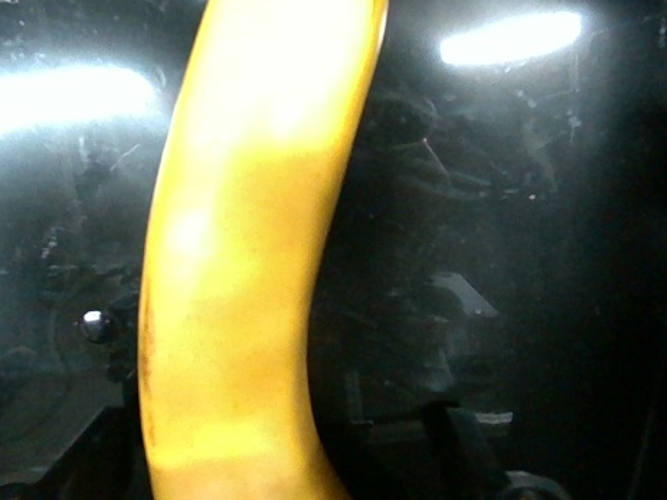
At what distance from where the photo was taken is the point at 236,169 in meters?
0.099

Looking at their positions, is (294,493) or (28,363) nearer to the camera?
(294,493)

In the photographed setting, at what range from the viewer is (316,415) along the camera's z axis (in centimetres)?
15.0

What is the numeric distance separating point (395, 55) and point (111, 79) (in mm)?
69

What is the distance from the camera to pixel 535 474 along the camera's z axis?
0.504 feet

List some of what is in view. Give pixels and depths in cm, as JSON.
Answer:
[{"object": "box", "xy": [548, 241], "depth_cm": 14.0}, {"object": "banana", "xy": [252, 254], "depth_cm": 10.2}]

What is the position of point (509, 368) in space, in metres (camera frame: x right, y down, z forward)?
(0.046, 0.031, 0.147)

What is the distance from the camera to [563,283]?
0.142 m

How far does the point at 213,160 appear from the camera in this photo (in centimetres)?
9.9

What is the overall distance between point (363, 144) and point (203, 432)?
0.242ft

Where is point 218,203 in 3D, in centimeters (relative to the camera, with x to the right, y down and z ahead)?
(-2.1, -0.8, 10.0)

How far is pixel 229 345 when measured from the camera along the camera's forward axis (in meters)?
0.105

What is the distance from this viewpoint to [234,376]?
0.107 m

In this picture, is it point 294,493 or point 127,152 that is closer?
point 294,493

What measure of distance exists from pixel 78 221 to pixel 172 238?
5.2 centimetres

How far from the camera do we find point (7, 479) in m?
0.156

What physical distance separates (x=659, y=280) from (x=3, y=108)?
0.555 feet
